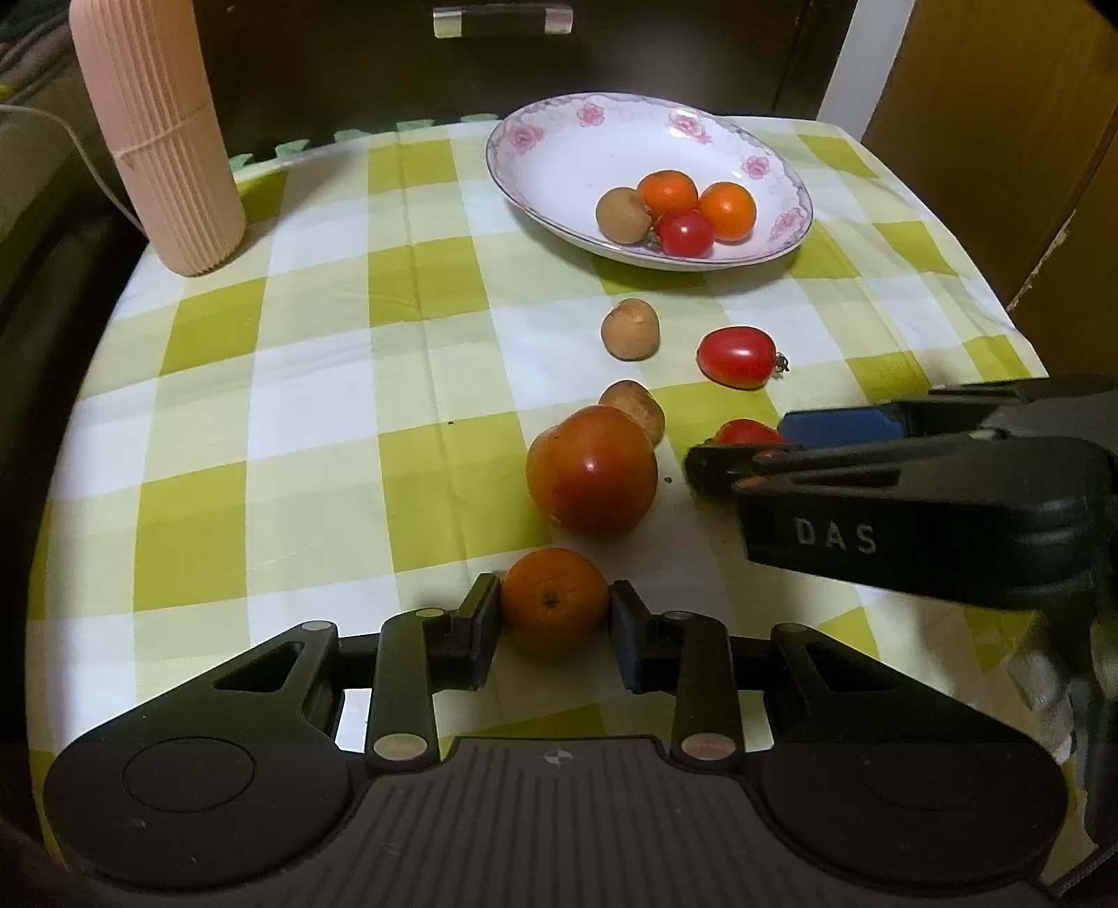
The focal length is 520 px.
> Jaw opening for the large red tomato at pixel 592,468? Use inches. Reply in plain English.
A grasp on the large red tomato at pixel 592,468 requires a jaw opening of about 1.6 inches.
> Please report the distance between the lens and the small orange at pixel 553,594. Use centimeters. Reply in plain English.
The distance between the lens and the small orange at pixel 553,594 is 14.0 centimeters.
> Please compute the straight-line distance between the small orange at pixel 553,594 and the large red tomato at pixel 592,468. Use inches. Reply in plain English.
The actual distance between the small orange at pixel 553,594 and the large red tomato at pixel 592,468 is close to 1.5 inches.
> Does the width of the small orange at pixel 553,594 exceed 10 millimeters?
yes
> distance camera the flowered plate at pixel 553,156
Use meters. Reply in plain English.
Relative to the camera, the flowered plate at pixel 553,156 sits at a depth of 0.272 meters.
